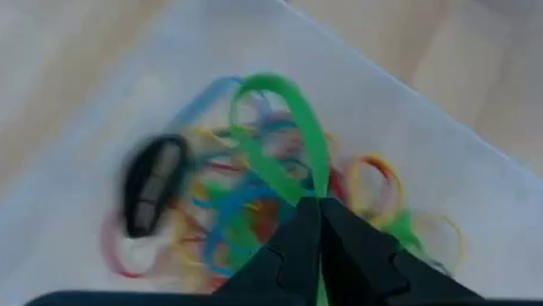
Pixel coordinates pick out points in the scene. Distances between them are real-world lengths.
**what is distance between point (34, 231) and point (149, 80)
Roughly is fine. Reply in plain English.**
Measured point to point, point (34, 231) and point (149, 80) are 99 millimeters apart.

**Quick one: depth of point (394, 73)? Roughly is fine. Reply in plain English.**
The range from the camera to point (394, 73) is 236 millimeters.

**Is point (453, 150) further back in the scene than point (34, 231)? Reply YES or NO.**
YES

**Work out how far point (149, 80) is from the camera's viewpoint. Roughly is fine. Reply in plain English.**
Seen from the camera, point (149, 80) lies at a depth of 215 millimeters.

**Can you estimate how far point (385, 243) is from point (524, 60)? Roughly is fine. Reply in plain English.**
The straight-line distance between point (524, 60) and point (385, 243) is 240 millimeters.

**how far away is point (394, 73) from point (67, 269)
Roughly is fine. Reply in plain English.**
Point (67, 269) and point (394, 73) sit about 215 millimeters from each other.

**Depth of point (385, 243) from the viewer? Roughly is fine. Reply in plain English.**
The photo places point (385, 243) at a depth of 76 millimeters.

